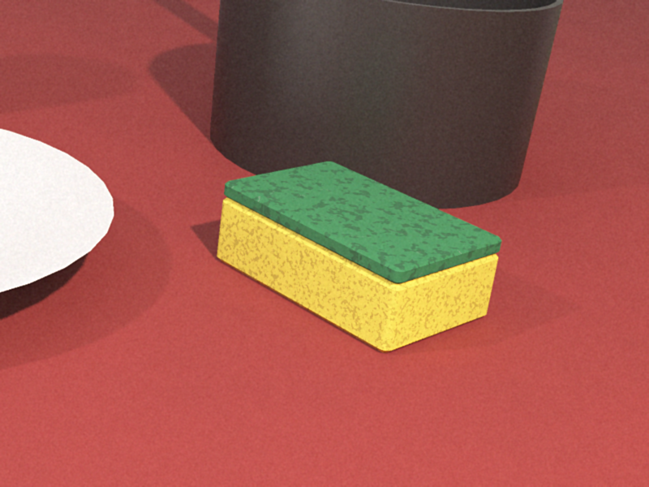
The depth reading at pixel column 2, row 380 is 14.3in.
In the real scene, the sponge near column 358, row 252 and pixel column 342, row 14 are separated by 5.8in, point to point.
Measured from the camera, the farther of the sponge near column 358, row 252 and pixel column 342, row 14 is pixel column 342, row 14.
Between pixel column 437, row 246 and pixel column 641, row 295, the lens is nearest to pixel column 437, row 246.
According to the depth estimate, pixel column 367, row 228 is 17.0in from the camera.
